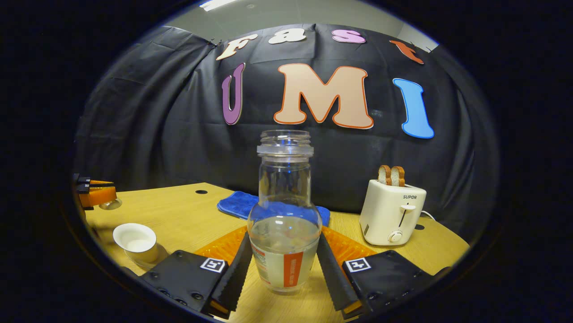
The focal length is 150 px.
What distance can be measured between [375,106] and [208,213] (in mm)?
698

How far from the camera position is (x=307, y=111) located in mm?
495

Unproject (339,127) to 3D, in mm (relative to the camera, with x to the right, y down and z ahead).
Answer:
(182, -150, 461)

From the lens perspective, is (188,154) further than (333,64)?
Yes

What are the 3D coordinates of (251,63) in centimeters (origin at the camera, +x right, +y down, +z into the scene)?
(-19.7, -62.6, 58.2)

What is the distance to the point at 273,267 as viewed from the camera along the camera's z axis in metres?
0.09

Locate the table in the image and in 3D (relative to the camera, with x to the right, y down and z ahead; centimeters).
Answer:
(179,215), at (-32.4, 17.0, 31.5)

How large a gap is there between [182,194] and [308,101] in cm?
67.2

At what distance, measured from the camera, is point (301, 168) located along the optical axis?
0.10 meters

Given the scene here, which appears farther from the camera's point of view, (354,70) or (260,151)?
(354,70)

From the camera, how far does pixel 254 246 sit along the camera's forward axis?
0.316 ft

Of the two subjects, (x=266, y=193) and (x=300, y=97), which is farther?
(x=300, y=97)

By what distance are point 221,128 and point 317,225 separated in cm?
71.7

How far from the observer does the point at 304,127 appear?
50.4cm

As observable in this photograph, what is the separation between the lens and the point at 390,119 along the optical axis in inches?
15.45

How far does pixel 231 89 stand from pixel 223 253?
769 mm

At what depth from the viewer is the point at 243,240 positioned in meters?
0.11

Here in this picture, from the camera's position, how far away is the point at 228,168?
0.66 metres
